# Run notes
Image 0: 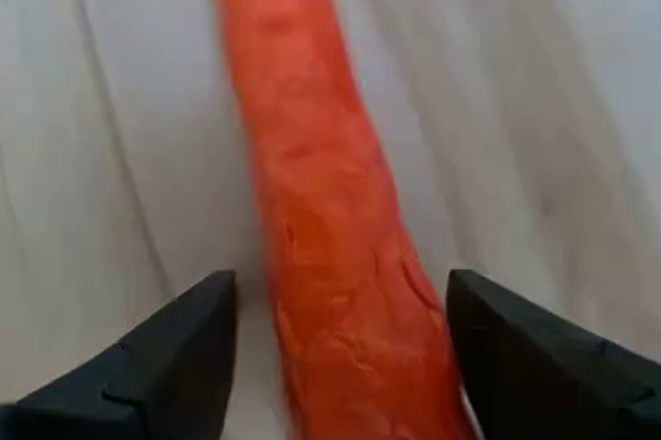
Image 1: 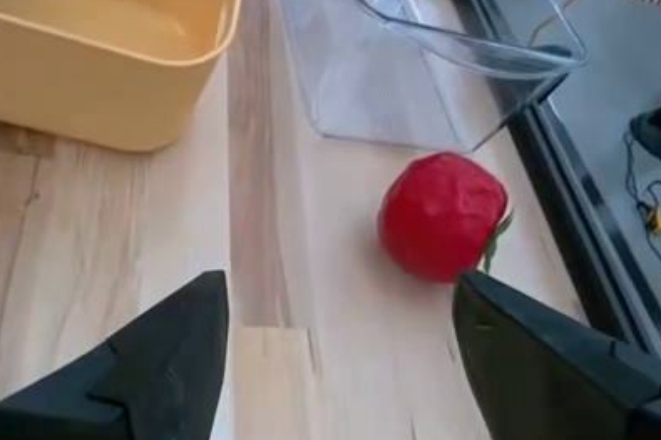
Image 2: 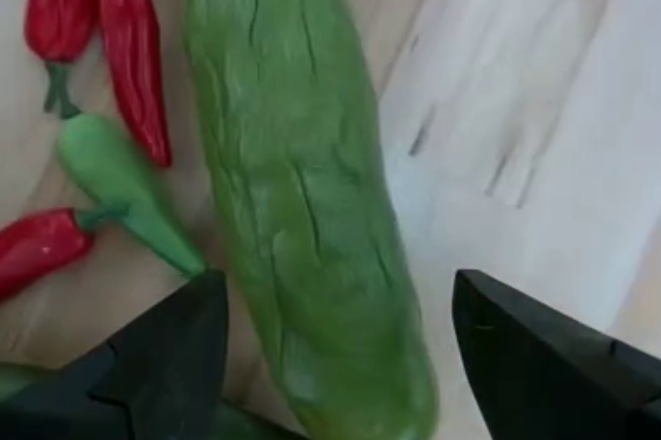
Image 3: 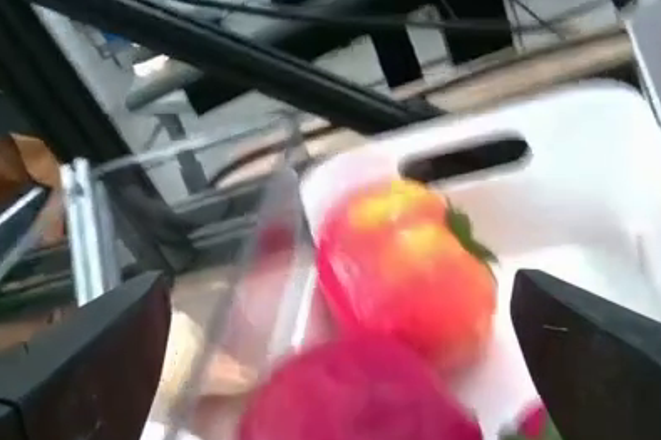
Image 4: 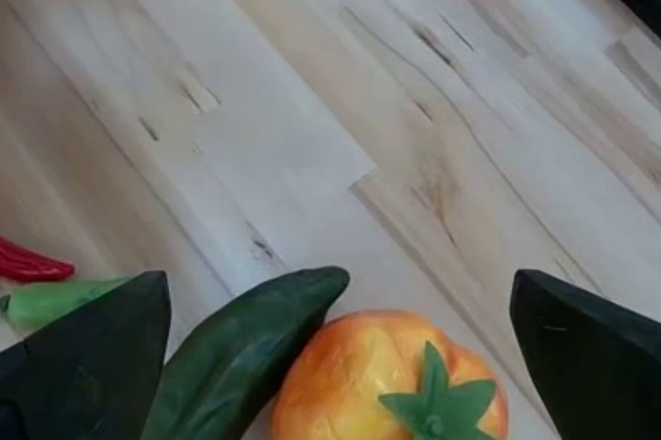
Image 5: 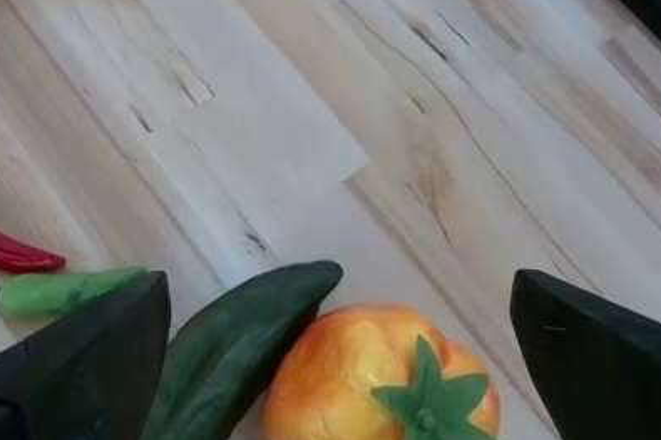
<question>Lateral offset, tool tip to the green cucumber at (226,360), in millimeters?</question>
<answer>left: 36mm</answer>
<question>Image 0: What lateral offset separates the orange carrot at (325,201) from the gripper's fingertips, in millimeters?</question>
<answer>left: 6mm</answer>
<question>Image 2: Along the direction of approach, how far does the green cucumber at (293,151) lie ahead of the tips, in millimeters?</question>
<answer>20mm</answer>
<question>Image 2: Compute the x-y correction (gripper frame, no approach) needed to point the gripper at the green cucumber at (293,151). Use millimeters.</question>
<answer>left: 11mm, then up: 25mm</answer>
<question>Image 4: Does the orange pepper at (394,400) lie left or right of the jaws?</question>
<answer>right</answer>
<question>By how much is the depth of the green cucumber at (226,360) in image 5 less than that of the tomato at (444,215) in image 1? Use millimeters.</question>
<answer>73mm</answer>
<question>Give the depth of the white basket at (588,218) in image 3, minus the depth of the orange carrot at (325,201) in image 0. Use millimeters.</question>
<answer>164mm</answer>
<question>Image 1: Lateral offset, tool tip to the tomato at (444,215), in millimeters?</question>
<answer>right: 64mm</answer>
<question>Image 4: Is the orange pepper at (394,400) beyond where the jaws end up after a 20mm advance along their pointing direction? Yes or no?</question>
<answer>yes</answer>
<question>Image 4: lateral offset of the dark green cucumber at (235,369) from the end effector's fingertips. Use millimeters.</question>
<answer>left: 33mm</answer>
